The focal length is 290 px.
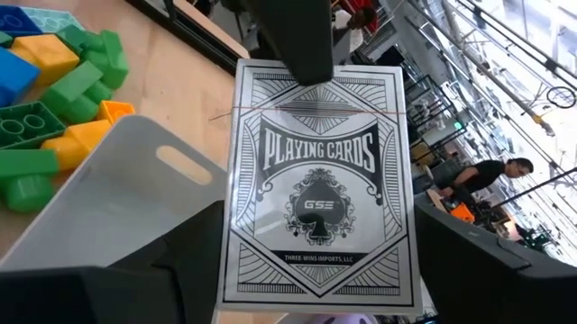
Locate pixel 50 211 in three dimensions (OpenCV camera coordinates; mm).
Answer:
(-130, 26, 156)

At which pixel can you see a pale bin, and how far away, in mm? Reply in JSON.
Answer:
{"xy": [135, 180], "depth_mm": 280}

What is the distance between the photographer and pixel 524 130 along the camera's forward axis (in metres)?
4.08

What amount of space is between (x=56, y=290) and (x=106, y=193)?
0.27 meters

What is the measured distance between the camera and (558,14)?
3459 mm

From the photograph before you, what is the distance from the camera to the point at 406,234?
9.3 centimetres

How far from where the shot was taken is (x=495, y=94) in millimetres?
4452

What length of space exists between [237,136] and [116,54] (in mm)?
315

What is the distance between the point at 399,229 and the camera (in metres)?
0.09

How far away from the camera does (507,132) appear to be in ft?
14.19

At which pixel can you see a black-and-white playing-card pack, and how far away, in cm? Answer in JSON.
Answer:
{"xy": [317, 180], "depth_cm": 9.6}

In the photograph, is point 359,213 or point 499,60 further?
point 499,60

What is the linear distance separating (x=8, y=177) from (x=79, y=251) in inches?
2.78

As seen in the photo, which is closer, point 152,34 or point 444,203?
point 152,34

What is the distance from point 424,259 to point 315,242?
3.5 centimetres

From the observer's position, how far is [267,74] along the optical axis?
0.10 m

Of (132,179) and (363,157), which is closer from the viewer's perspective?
(363,157)

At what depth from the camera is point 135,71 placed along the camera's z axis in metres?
0.39

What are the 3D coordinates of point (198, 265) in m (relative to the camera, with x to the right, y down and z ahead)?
(-0.024, 0.027, 0.076)
